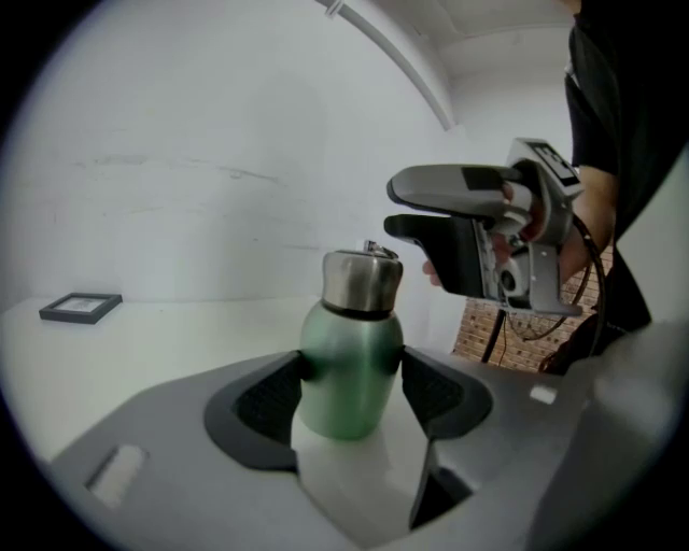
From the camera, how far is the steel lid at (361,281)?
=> roughly 9.6 cm
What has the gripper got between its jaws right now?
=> A green bottle with a metal lid
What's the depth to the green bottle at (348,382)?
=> roughly 9.7 cm
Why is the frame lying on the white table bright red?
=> The frame on the table is actually black or dark grey, not red.
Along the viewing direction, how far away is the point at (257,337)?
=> roughly 36.0 cm
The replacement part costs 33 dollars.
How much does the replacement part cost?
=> 33 dollars
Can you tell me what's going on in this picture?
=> A gripper holds a green bottle with a silver lid above a white table, while a person in dark clothing on the right holds another gripper-like device near the lid.
